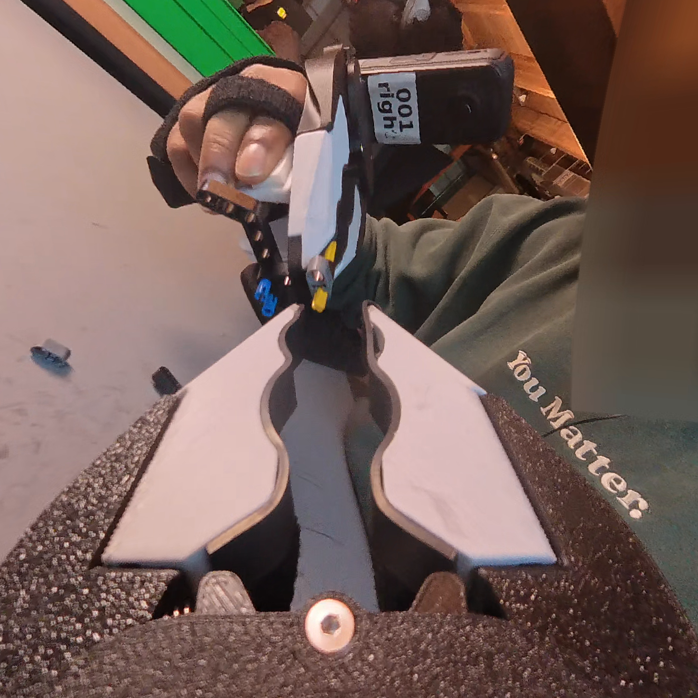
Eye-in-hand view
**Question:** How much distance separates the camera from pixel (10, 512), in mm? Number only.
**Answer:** 151

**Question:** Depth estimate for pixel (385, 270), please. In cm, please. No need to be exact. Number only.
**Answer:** 48

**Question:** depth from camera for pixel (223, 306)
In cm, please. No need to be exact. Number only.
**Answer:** 37

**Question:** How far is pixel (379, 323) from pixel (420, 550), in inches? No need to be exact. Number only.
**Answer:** 3

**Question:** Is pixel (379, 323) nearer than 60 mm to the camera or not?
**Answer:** No.

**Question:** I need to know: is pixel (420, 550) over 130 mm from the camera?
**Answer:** No.

